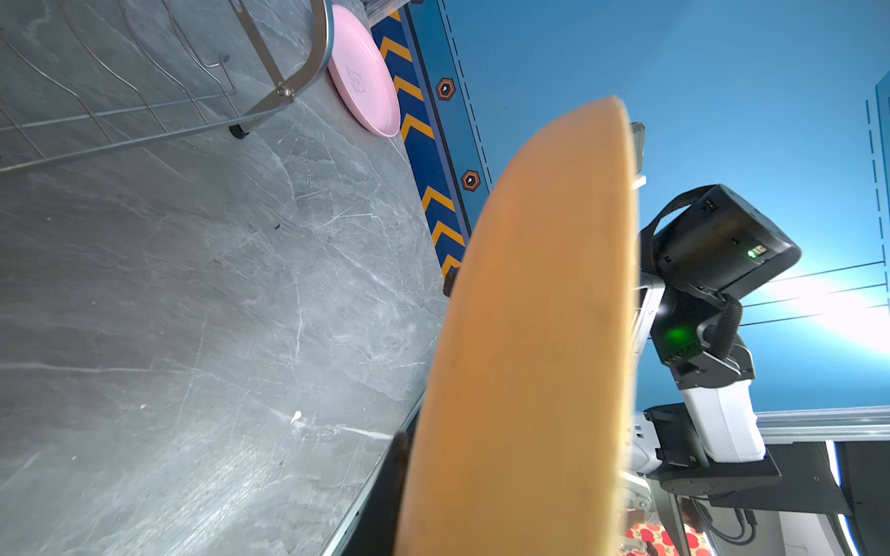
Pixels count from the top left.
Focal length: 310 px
* **L/R offset from the jaws to the dish rack at 187,84:** Left by 220 mm.
* **fingers-to-dish rack at 187,84 vertical offset, tool frame:** Up by 104 mm.
* **remaining end effector advance to the dish rack at 187,84:** 267 mm.
